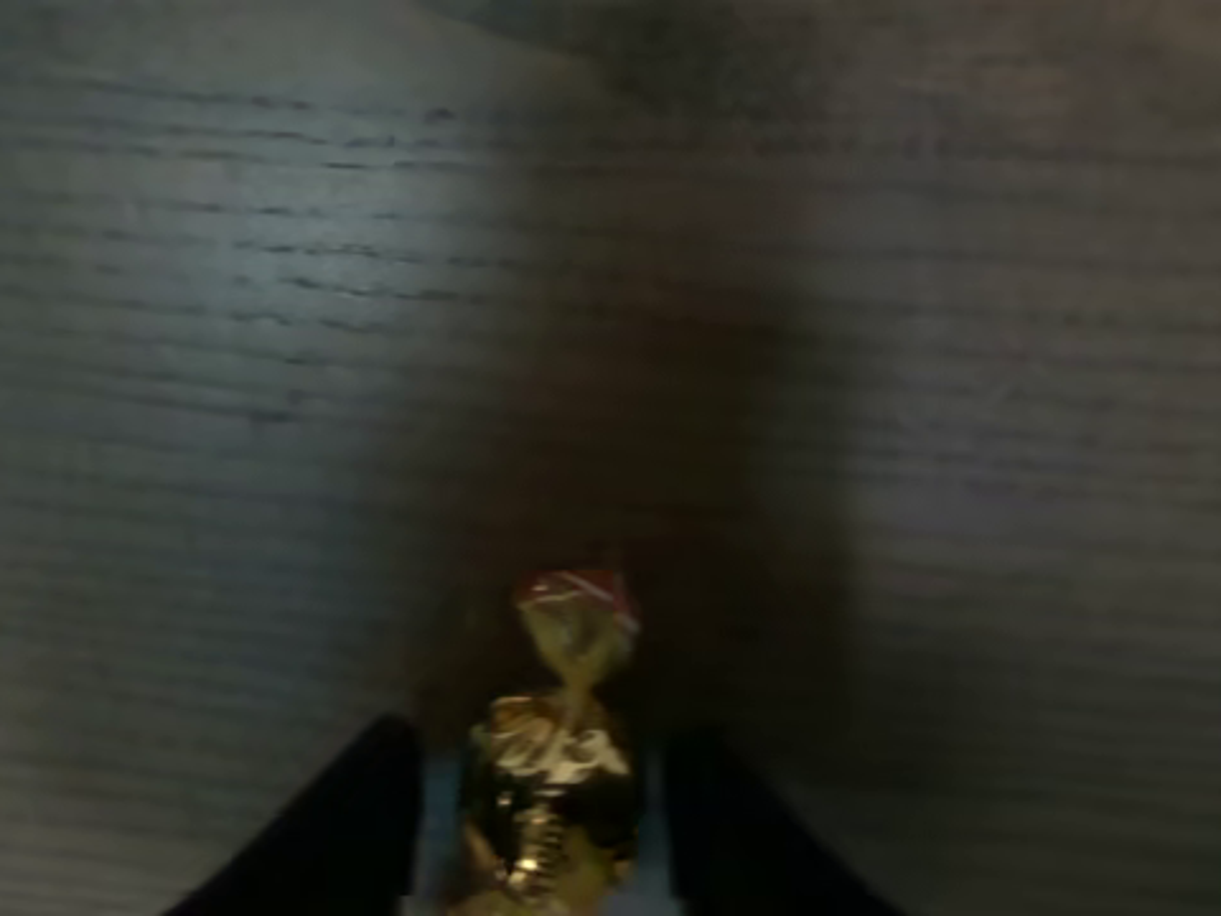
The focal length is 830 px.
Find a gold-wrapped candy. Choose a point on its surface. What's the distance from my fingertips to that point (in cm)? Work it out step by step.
Where the fingertips would meet: at (561, 713), depth ≈ 9.8 cm
Gold-wrapped candy: at (548, 779), depth ≈ 9.4 cm
Ahead = object depth − fingertip depth = 9.4 − 9.8 = -0.4 cm
Right of the fingertips ≈ -0.2 cm
Down from the fingertips ≈ 0.6 cm
Distance = √(ahead² + right² + down²) = √((-0.4)² + (-0.2)² + 0.6²) = 0.7 cm
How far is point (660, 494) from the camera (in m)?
0.10
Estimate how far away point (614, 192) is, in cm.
9.0
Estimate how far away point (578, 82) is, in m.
0.09
